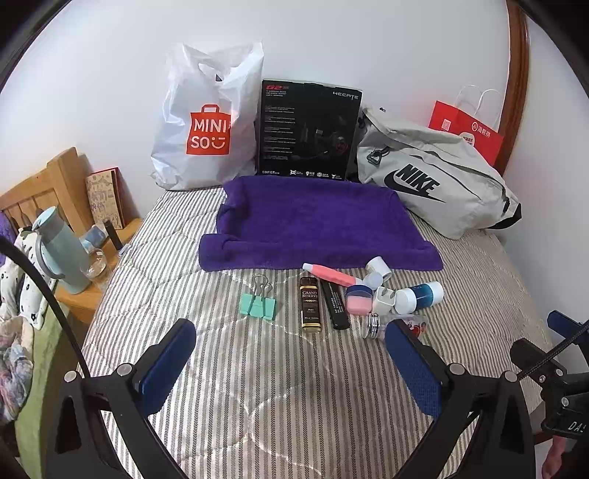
Query: Estimate the camera's range to the surface at 332,292.
Result: about 11.5 in
Query: How do the surface at 399,156 and the surface at 396,286 compare, which is closer to the camera?
Result: the surface at 396,286
Query: Farther one, the surface at 276,129 or the surface at 208,398?
Result: the surface at 276,129
Query: Assess if the surface at 247,380 is at a larger distance from the camera than the surface at 163,385. Answer yes or no.
Result: yes
